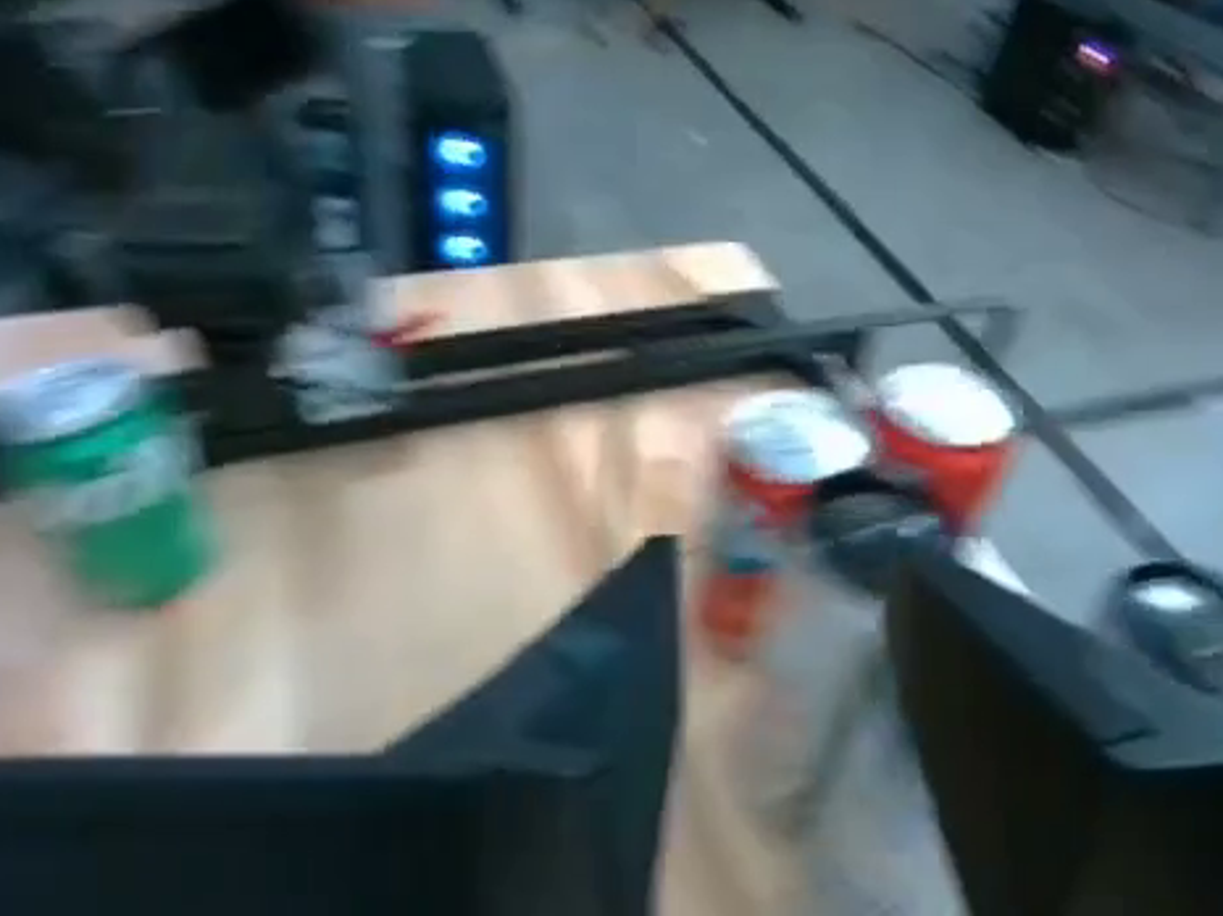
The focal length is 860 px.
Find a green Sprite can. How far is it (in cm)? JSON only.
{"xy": [88, 440], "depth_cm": 37.0}
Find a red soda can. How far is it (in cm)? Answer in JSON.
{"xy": [795, 440], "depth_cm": 33.7}
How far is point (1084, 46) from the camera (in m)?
3.092
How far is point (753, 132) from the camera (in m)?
3.116
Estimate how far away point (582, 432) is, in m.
0.572
